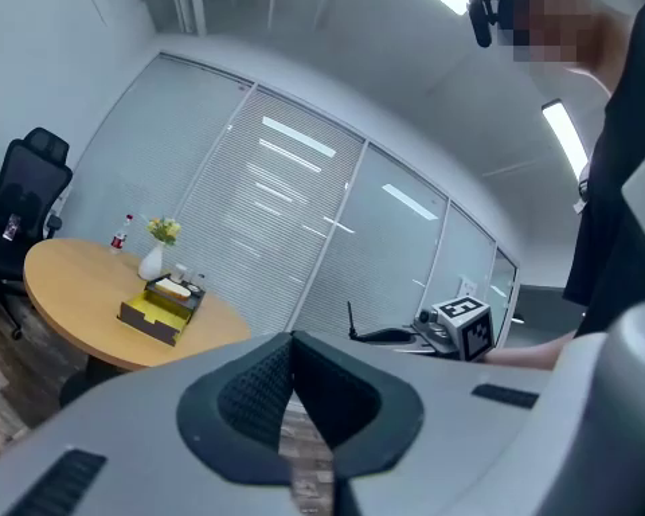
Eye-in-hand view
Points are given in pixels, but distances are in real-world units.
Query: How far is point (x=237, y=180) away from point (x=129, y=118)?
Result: ~1.14 m
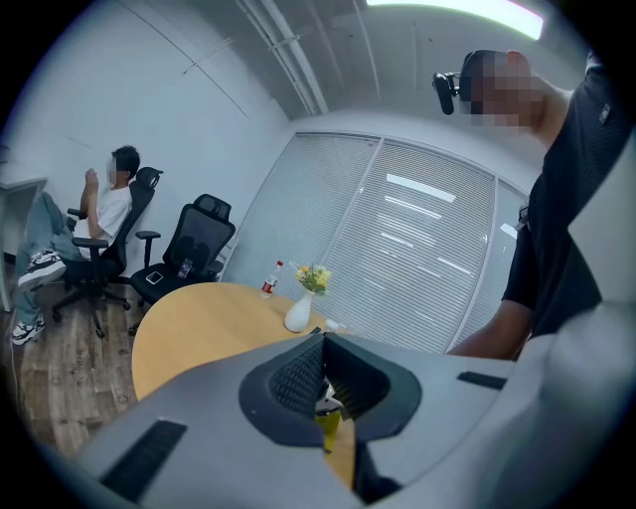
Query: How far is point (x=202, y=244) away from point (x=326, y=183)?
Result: ~1.23 m
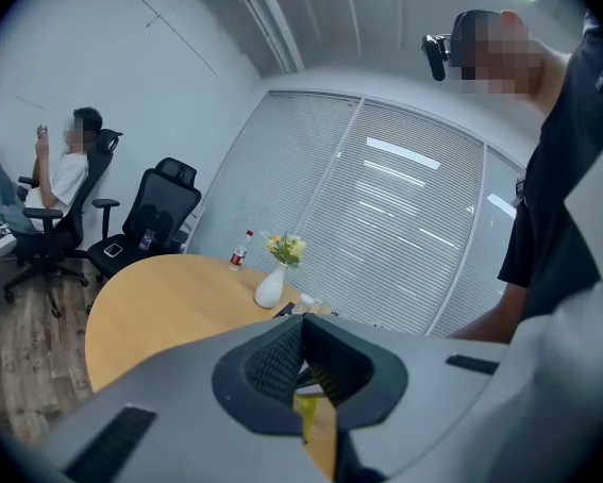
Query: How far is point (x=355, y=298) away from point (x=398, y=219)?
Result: ~0.58 m
